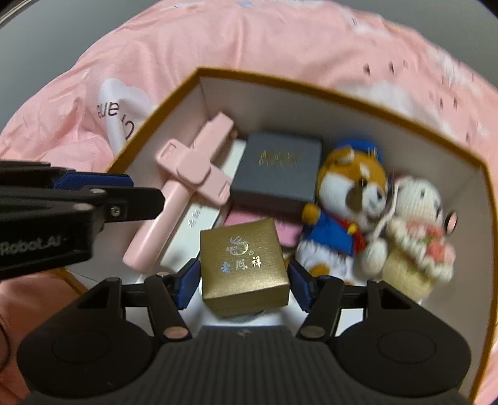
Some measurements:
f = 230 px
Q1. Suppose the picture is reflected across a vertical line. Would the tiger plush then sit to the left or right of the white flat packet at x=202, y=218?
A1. left

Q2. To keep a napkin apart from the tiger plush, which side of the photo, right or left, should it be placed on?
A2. left

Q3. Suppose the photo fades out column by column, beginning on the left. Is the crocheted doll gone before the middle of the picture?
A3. no

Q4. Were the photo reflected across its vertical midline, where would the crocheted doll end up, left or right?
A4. left

